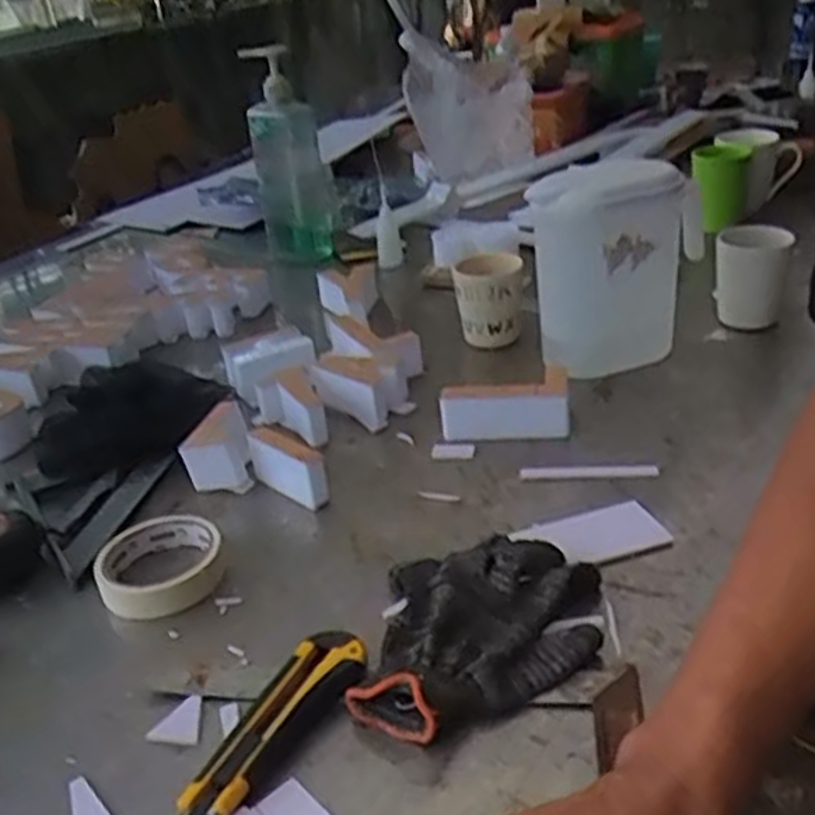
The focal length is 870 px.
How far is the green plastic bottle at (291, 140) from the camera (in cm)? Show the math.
Edge pixels: (270, 44), (308, 262)
True size: about 29.6 cm
Size in the image = sqrt((308 - 270)^2 + (262 - 44)^2) = 221 px
Depth = focal length * true size / size in the image = 870 * 29.6 / 221 = 116.5 cm
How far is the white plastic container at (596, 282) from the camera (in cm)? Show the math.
Edge pixels: (606, 159), (604, 376)
True size: about 20.5 cm
Size in the image = sqrt((606 - 604)^2 + (376 - 159)^2) = 217 px
Depth = focal length * true size / size in the image = 870 * 20.5 / 217 = 82.2 cm
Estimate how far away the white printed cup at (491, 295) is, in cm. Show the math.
Edge pixels: (487, 252), (487, 349)
True size: about 10.4 cm
Size in the image = 349 - 252 = 97 px
Depth = focal length * true size / size in the image = 870 * 10.4 / 97 = 93.3 cm
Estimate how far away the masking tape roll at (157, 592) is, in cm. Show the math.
Edge pixels: (92, 567), (225, 567)
True size: about 9.8 cm
Size in the image = 225 - 92 = 133 px
Depth = focal length * true size / size in the image = 870 * 9.8 / 133 = 64.1 cm
